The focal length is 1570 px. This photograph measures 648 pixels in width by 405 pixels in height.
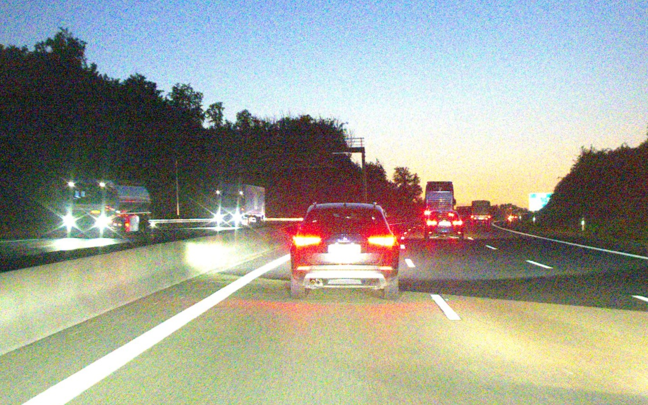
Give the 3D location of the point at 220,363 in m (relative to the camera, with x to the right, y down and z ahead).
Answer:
(-1.01, 1.56, 15.36)

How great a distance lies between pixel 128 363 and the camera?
1514 cm

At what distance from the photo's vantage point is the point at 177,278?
95.0 ft

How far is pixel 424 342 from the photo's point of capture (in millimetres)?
17783

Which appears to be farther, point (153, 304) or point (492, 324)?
point (153, 304)

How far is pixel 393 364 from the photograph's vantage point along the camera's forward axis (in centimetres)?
1545

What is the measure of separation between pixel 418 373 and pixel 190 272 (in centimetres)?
1690

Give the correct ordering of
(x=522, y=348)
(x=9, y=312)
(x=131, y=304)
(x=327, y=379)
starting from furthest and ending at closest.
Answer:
1. (x=131, y=304)
2. (x=522, y=348)
3. (x=9, y=312)
4. (x=327, y=379)

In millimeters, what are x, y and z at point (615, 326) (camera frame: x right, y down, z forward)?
(3801, 1610, 20465)

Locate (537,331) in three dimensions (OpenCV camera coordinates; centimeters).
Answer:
(268, 160, 1970)

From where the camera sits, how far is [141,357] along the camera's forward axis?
51.9 feet

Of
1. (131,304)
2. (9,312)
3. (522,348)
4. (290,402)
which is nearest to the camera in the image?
(290,402)

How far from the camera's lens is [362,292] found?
916 inches

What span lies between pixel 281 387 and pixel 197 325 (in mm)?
6631

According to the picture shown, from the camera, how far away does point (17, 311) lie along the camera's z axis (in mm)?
16554

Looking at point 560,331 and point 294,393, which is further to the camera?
point 560,331

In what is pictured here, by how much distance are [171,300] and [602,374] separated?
11.7m

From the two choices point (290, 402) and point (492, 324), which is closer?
point (290, 402)

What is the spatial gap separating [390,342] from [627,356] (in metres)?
2.79

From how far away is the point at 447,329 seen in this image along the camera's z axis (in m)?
19.8

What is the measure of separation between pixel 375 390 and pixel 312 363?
199 centimetres

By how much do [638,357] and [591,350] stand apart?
88cm

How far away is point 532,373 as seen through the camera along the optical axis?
14.7 meters
